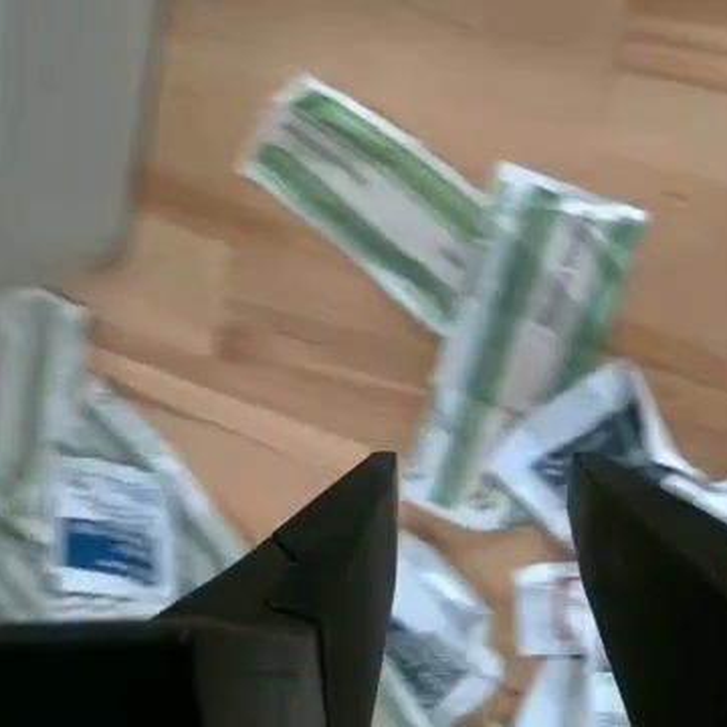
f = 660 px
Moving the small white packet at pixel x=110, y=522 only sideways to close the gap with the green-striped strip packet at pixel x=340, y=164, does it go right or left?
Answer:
Right.
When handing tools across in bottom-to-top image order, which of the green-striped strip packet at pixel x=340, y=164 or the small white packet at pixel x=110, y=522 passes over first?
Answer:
The small white packet.
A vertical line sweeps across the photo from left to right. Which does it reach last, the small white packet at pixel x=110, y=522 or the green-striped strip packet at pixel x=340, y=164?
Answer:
The green-striped strip packet.
